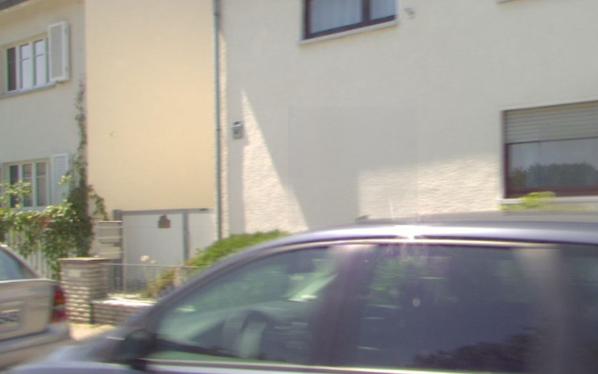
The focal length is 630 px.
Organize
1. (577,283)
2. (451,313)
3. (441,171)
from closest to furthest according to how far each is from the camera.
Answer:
(577,283), (451,313), (441,171)

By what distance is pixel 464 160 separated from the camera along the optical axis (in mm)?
9190

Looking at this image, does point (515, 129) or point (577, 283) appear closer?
point (577, 283)

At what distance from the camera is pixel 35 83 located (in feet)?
54.9

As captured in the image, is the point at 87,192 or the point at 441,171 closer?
the point at 441,171

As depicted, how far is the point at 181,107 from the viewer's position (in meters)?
17.1

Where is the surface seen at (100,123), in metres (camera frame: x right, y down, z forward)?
(-4.52, -1.38, 15.26)

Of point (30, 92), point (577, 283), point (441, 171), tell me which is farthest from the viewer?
point (30, 92)

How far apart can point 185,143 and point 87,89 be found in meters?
2.91

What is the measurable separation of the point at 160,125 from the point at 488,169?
392 inches

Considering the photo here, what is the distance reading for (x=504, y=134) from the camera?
8.89m

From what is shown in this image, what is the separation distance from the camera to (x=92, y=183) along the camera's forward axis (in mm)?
15022

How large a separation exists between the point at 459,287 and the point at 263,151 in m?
9.18

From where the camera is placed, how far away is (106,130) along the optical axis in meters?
15.4

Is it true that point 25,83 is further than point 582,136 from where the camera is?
Yes

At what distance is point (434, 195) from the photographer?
9505mm

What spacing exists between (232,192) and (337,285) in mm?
10269

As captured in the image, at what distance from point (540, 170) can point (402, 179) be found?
214 centimetres

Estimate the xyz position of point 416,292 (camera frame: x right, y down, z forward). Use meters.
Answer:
(0.44, 0.38, 2.27)

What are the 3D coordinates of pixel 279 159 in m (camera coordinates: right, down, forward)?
(-0.33, -0.47, 11.59)

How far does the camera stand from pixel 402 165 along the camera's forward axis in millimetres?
9884

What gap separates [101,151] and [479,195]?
957 cm

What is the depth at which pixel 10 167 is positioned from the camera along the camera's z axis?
17.4 meters
